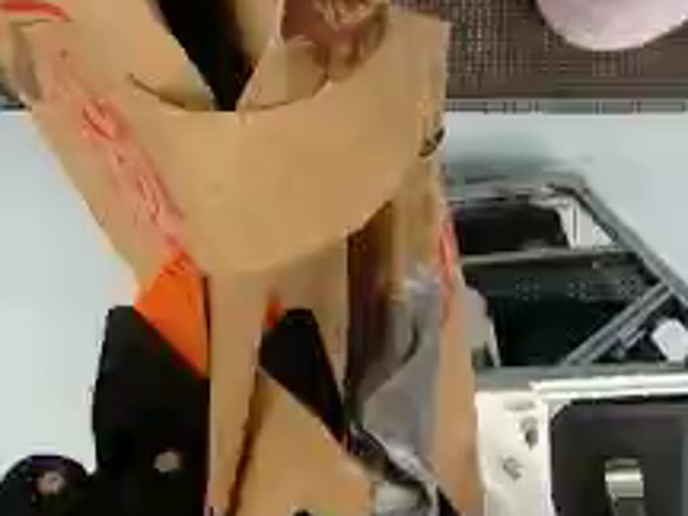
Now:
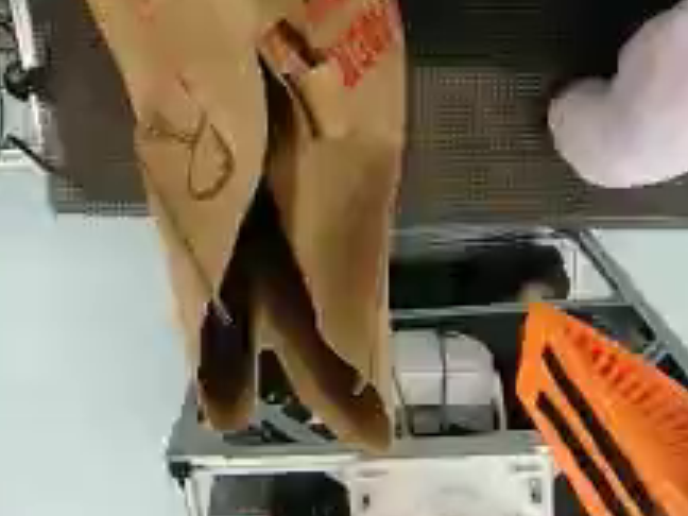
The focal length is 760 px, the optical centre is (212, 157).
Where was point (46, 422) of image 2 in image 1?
[26, 404]
